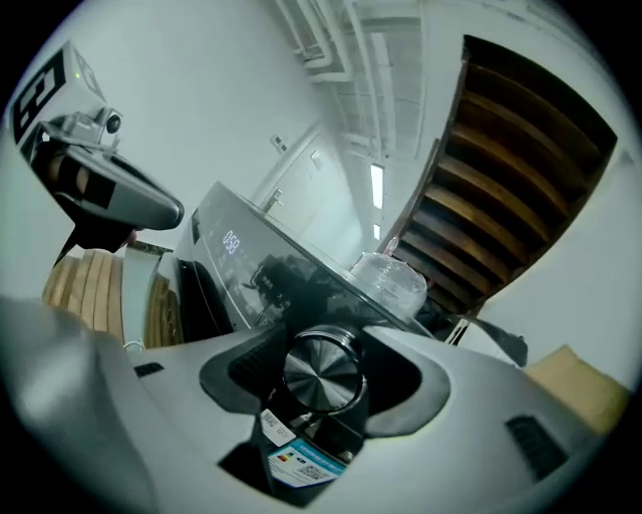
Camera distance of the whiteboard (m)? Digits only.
Whiteboard not found
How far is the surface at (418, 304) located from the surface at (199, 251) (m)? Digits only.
1.062
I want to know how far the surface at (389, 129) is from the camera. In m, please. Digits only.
1.243
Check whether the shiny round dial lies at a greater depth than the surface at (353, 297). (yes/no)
No
